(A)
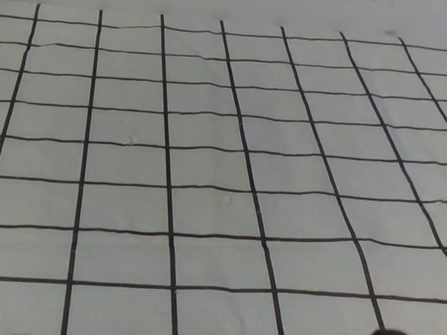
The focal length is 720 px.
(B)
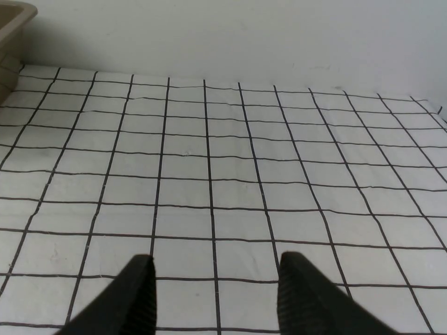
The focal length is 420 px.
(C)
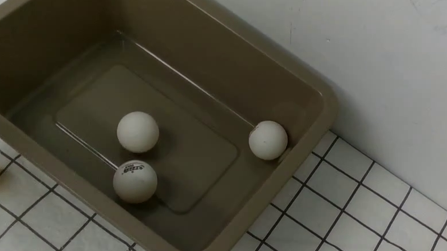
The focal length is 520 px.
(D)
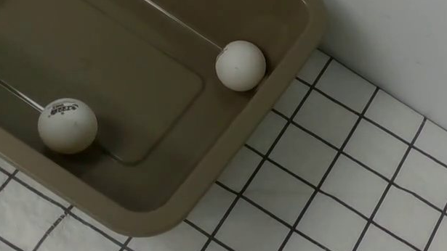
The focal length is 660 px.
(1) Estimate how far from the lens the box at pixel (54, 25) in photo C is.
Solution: 549 millimetres
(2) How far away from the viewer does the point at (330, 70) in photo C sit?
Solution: 523 millimetres
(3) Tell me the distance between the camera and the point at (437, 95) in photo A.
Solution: 528 millimetres
